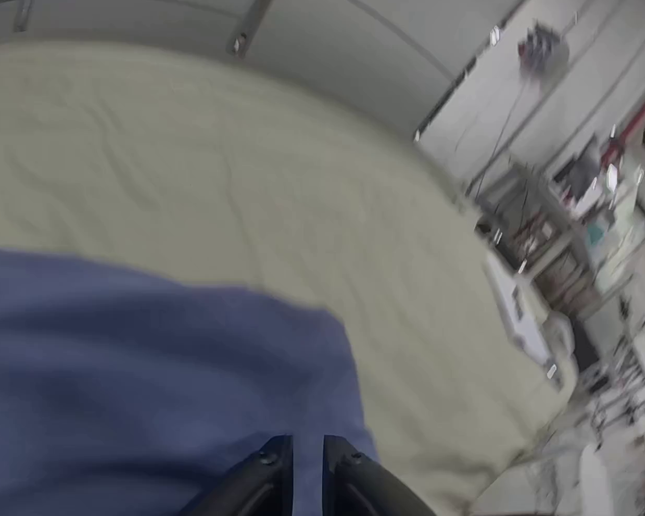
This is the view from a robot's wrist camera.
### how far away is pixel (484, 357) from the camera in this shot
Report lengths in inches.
12.1 inches

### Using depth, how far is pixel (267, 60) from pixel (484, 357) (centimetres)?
143.9 centimetres

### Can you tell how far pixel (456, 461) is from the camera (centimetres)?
18.4 centimetres

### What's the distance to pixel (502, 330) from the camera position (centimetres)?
39.5 centimetres

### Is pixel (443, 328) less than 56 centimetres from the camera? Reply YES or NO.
YES

